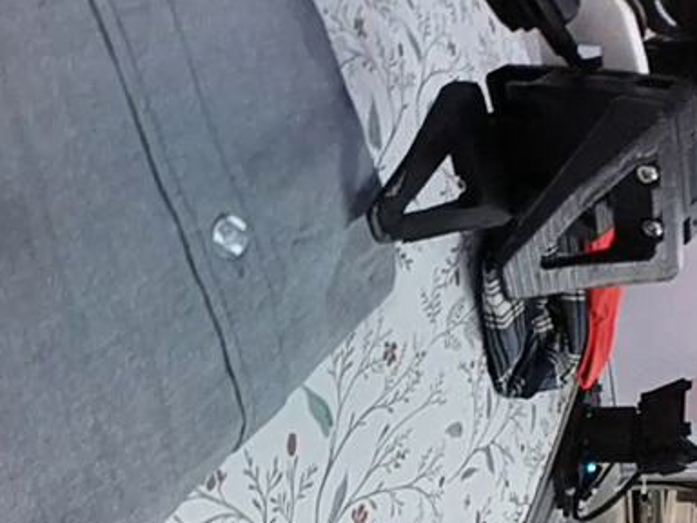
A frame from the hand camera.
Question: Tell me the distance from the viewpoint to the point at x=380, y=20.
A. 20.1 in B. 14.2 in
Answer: B. 14.2 in

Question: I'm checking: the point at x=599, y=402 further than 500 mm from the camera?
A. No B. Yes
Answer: B. Yes

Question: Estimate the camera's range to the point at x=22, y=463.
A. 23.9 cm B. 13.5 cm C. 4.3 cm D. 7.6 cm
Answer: B. 13.5 cm

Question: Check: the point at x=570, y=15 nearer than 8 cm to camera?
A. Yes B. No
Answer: B. No

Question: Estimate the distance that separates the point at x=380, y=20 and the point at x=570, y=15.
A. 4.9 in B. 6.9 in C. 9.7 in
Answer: B. 6.9 in

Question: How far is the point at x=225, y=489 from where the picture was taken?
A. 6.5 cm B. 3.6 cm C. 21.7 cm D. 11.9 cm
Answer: C. 21.7 cm

